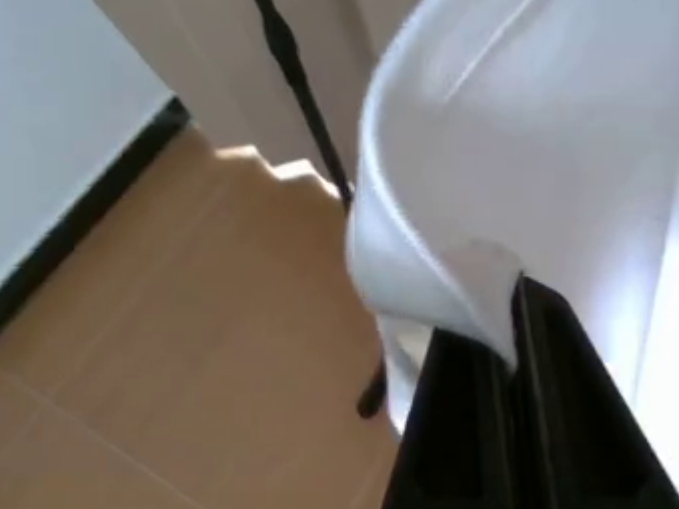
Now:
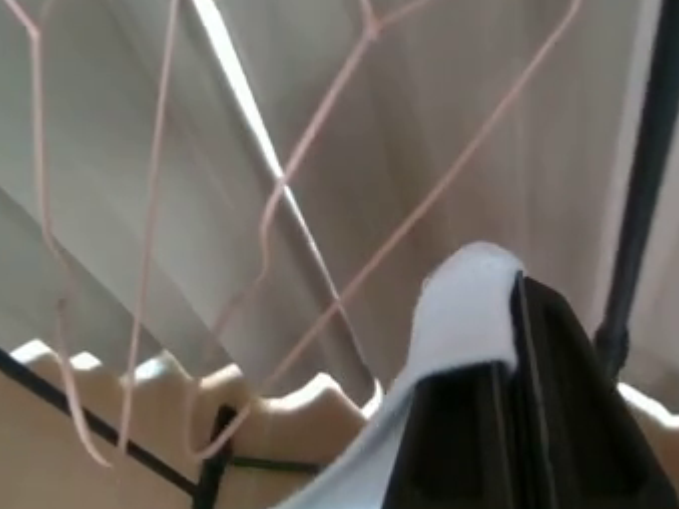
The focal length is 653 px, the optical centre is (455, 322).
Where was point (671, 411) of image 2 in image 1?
out of view
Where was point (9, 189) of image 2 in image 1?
[359, 2]
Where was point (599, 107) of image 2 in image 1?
out of view
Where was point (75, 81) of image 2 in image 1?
out of view
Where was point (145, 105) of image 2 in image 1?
out of view
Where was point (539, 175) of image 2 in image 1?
out of view
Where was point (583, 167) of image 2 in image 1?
out of view
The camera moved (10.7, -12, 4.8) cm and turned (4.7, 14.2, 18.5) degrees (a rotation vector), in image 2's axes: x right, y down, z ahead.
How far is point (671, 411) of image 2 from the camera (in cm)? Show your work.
Same point in image 1: out of view, so can't triangulate
Depth ~ 138.1 cm
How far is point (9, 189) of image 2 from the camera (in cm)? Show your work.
Same point in image 1: (359, 2)
Lens distortion: too large to triangulate
Depth ~ 93.5 cm
